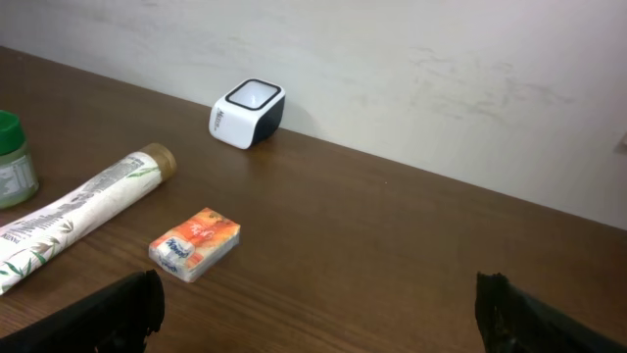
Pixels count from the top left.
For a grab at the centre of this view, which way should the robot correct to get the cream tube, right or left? left
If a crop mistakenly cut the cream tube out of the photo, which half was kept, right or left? right
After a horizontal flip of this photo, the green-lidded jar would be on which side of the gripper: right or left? right
